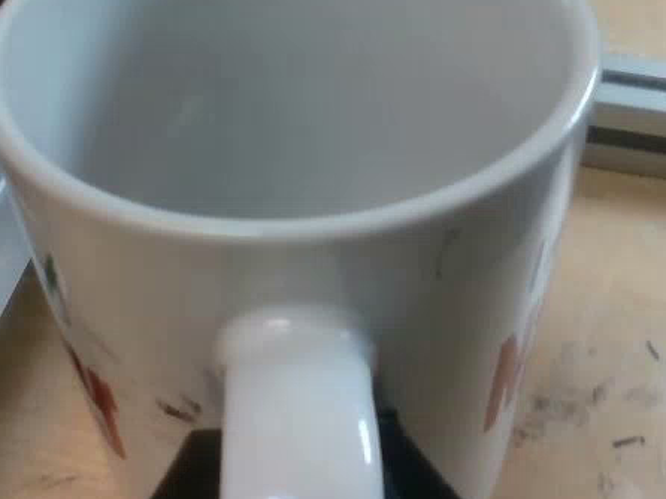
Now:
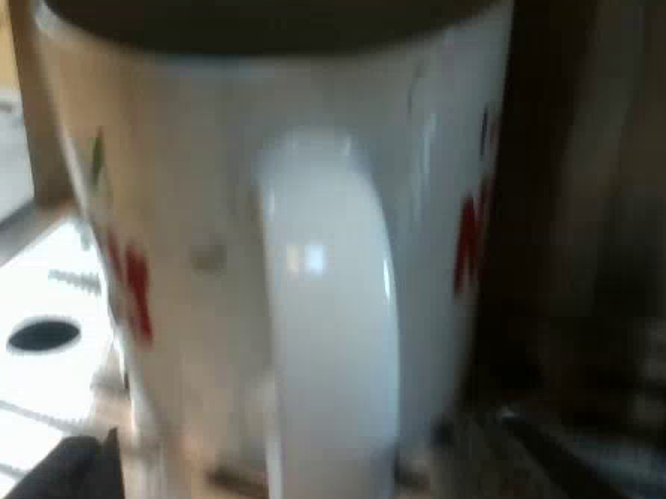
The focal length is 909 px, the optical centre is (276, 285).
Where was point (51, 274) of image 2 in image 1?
out of view
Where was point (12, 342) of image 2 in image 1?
out of view
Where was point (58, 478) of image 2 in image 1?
on the gripper
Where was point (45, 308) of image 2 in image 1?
out of view
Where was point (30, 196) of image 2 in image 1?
out of view
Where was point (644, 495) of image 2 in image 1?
out of view
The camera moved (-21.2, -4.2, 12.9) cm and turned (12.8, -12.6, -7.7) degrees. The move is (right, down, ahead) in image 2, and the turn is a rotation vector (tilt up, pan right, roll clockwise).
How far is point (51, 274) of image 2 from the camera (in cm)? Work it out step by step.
In image 1: out of view, so can't triangulate
Depth ~ 25.9 cm
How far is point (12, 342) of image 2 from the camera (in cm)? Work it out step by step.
In image 1: out of view, so can't triangulate
Depth ~ 23.5 cm
